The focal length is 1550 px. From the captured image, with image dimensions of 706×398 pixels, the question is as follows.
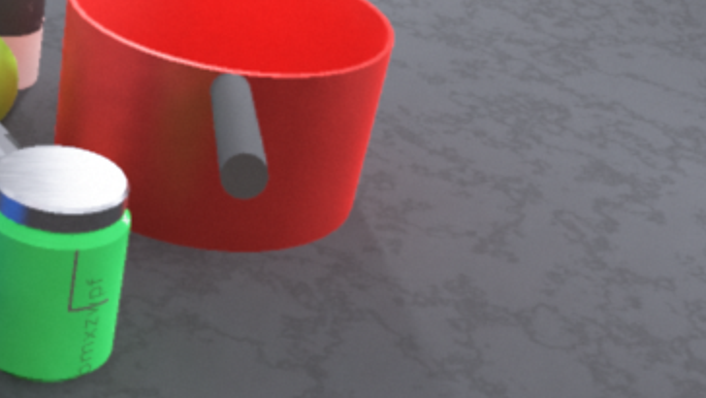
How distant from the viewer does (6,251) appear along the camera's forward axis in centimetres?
71.9

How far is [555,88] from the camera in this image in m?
1.240

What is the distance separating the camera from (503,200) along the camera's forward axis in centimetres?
104.1

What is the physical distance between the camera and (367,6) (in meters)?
0.988

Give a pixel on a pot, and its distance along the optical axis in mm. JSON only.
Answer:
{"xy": [173, 98], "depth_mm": 860}

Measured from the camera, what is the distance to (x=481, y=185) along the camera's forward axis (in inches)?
41.57
